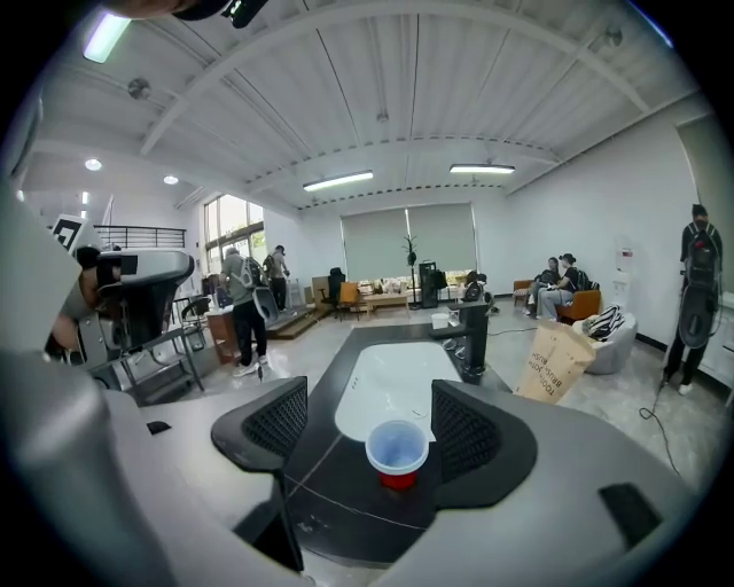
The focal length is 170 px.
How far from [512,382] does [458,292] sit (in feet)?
9.261

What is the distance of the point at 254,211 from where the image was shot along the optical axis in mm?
4720

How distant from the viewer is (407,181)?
3426mm

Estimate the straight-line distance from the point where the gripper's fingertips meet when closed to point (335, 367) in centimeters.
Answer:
47.2

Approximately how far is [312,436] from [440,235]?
475.3 cm

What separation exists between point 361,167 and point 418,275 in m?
2.777

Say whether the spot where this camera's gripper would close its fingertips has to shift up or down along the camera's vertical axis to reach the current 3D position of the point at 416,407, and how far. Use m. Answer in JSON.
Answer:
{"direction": "down", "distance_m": 0.197}

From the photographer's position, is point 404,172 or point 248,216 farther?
point 248,216

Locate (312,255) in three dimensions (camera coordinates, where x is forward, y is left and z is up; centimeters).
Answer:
(461.6, 156.5, 115.8)

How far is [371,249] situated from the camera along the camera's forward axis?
4.495 m

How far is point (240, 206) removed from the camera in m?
4.757

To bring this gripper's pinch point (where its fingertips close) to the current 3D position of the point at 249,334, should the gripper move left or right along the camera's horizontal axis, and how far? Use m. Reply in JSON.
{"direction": "left", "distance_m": 1.470}

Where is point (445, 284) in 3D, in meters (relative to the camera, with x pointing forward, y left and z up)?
(4.149, -1.944, 0.296)

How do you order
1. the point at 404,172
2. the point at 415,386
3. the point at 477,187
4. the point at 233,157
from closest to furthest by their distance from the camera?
the point at 415,386 → the point at 233,157 → the point at 404,172 → the point at 477,187

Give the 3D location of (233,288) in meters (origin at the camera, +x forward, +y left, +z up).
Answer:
(1.716, 1.578, 0.097)

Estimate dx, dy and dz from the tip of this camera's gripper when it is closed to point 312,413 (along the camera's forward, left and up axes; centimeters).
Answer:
(23.2, 12.0, -21.2)

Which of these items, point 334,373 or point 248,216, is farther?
point 248,216

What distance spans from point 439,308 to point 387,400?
3.775 metres

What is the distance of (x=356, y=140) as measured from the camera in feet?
6.404

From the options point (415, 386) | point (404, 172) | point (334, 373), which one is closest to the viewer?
point (415, 386)

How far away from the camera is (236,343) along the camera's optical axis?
2.082 meters

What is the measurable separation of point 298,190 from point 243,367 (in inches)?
138.53

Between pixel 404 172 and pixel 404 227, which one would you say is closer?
pixel 404 172

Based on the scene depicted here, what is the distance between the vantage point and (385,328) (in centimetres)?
82.7

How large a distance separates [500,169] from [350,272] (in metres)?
4.016

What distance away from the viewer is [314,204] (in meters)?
4.158

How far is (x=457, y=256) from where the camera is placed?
4.187 meters
